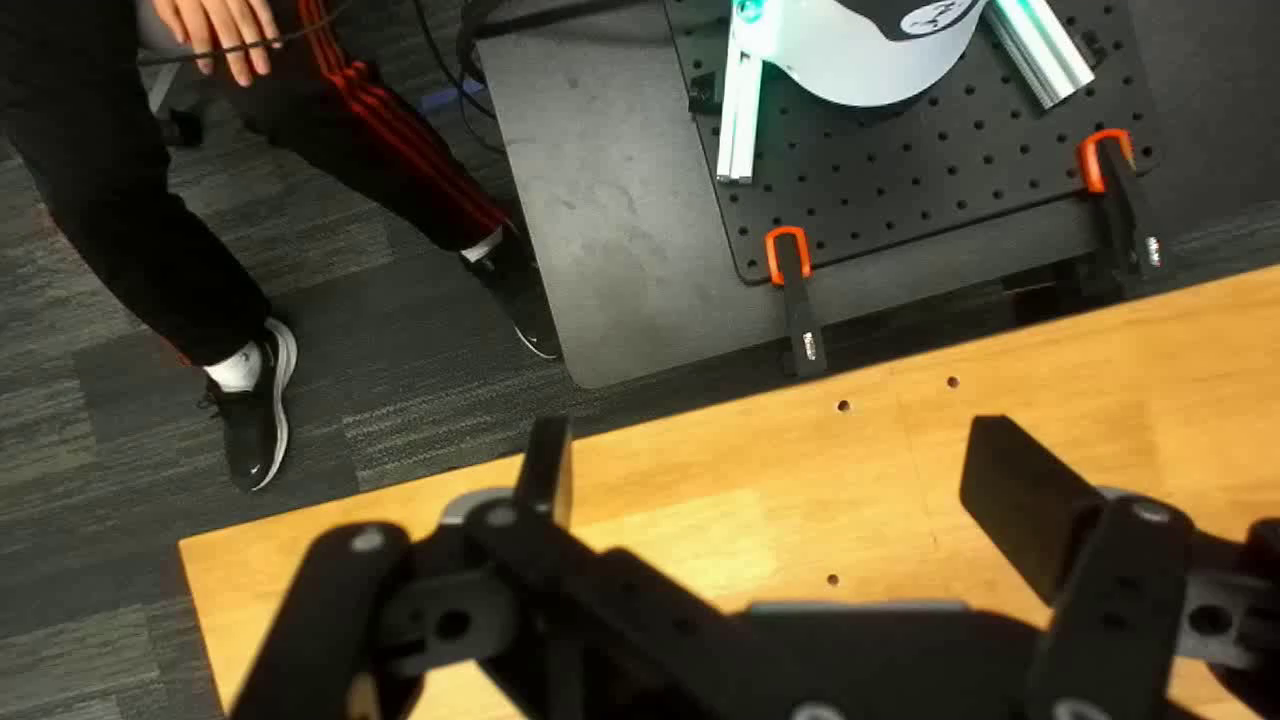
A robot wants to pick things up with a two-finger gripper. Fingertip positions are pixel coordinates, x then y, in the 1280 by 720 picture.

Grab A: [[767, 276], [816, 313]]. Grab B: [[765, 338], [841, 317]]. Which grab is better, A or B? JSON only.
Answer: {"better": "B", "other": "too_narrow"}

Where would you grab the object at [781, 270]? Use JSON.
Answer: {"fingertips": [[768, 300], [820, 291]]}

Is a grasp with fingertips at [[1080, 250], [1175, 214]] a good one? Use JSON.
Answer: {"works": true}

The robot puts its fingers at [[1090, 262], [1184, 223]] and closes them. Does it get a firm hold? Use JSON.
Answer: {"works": true}

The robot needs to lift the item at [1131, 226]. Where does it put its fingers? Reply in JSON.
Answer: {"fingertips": [[1075, 222], [1164, 196]]}

